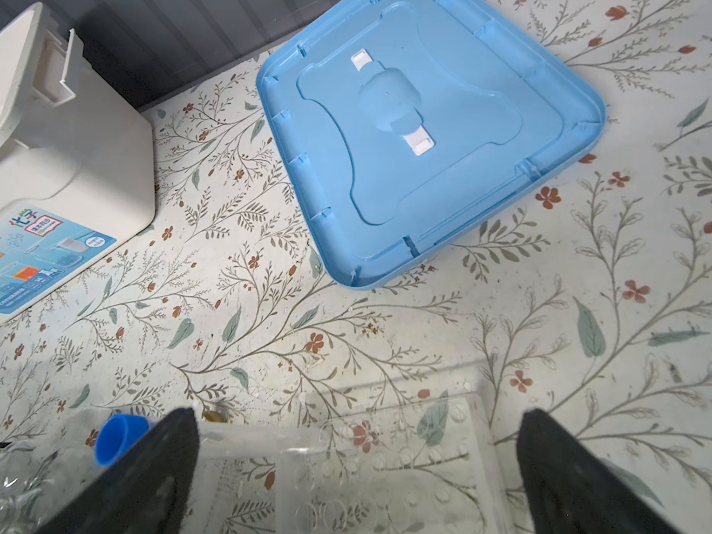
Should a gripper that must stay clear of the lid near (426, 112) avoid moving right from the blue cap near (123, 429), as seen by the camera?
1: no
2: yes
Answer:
2: yes
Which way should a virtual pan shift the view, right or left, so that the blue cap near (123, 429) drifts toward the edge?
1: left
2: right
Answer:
2: right
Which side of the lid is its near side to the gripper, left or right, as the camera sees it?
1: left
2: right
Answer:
1: left
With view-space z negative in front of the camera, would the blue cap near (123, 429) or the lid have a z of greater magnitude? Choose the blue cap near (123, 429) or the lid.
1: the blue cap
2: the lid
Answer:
2: the lid
